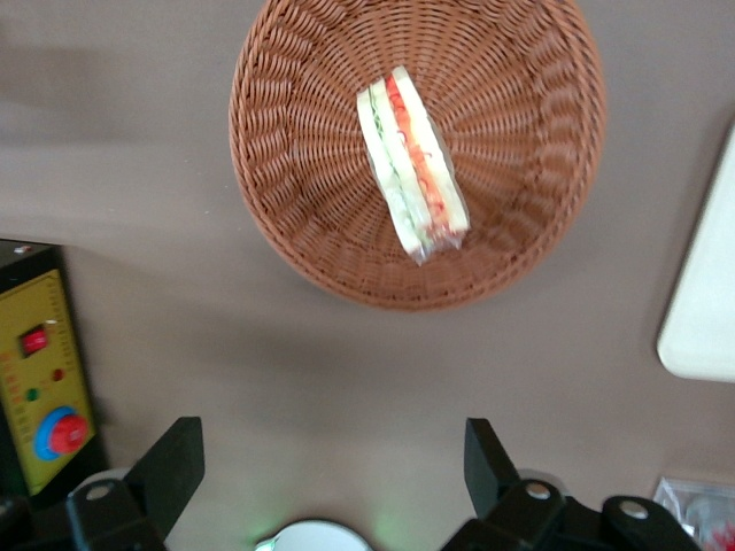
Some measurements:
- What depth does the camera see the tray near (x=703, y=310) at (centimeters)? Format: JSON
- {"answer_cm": 42.7}
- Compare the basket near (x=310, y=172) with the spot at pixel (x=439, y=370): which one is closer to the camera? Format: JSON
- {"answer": "basket near (x=310, y=172)"}
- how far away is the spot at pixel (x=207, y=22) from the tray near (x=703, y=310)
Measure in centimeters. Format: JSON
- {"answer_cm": 52.9}
